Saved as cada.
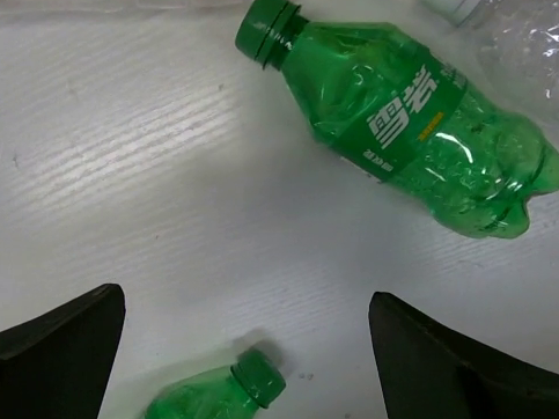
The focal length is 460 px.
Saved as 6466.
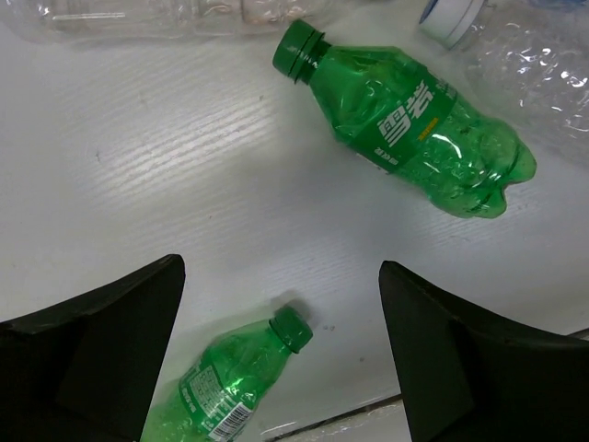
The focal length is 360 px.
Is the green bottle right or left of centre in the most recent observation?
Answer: right
